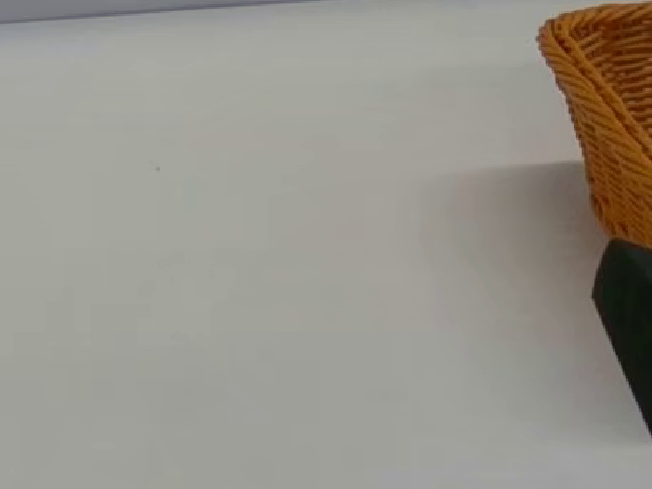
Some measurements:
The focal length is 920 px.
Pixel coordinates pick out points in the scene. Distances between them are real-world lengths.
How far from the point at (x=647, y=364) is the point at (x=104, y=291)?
36.4 centimetres.
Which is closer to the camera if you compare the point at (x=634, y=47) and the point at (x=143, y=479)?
The point at (x=143, y=479).
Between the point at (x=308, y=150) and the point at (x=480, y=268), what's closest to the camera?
The point at (x=480, y=268).
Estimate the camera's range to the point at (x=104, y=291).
44.7 centimetres.
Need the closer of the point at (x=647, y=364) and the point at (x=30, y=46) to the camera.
The point at (x=647, y=364).
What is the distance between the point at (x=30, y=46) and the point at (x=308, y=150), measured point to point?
25.0 centimetres.
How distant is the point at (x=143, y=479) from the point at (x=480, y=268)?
20.1 centimetres.
